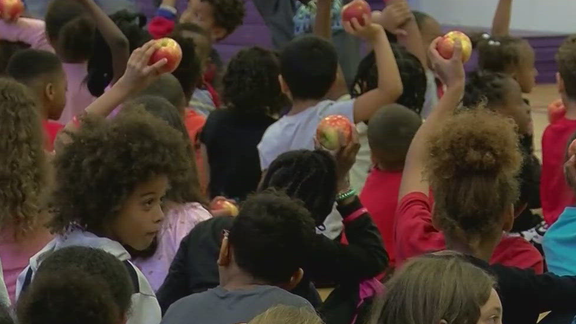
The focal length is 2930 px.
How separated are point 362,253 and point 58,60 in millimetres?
3553

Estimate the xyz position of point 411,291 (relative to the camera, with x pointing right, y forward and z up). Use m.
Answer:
(0.21, 5.08, -0.22)

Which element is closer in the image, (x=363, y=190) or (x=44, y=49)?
(x=363, y=190)

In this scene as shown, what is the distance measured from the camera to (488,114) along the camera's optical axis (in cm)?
746

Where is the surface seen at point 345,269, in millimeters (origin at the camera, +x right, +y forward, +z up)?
(142, 7323, -268)

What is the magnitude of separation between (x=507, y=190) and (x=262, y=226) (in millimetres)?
784

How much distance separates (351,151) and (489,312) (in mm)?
2975

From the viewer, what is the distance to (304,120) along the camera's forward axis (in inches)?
411

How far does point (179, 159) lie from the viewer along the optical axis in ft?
25.3

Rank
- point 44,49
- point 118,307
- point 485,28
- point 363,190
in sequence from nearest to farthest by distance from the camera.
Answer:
point 118,307
point 363,190
point 44,49
point 485,28

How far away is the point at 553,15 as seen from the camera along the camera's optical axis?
75.8 ft

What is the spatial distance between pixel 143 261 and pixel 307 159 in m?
0.60

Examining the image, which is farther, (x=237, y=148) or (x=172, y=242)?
(x=237, y=148)

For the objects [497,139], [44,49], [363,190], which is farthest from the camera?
[44,49]

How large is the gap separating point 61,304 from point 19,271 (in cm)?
268

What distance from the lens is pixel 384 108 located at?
31.5ft

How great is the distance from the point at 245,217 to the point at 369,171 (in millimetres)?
4273

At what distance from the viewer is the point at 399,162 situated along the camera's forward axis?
9.73 meters

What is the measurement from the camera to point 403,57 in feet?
39.6

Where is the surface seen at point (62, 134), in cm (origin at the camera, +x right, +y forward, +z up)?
(-63, 819, 8)

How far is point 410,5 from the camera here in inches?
1033

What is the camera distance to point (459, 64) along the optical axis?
9.45 metres

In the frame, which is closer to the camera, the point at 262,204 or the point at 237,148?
the point at 262,204
